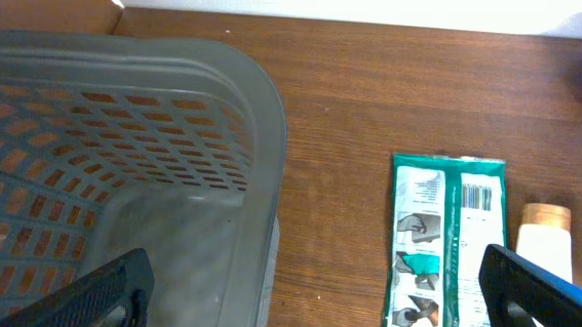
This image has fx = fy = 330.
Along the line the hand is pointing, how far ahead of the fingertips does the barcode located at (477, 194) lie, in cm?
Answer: 27.9 centimetres
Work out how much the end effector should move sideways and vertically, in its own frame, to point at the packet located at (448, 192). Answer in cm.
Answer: 16.5 centimetres to the right, 16.4 centimetres down
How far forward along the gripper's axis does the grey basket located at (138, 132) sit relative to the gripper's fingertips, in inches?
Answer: 7.8 inches
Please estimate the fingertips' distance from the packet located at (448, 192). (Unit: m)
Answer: 0.367 metres
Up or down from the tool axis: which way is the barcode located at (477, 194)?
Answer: down
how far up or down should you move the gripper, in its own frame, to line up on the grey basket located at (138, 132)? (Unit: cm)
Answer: 4.4 centimetres down
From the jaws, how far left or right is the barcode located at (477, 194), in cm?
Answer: 20.0 centimetres to the right
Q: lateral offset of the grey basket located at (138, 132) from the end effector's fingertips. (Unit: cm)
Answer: 15.9 centimetres to the left
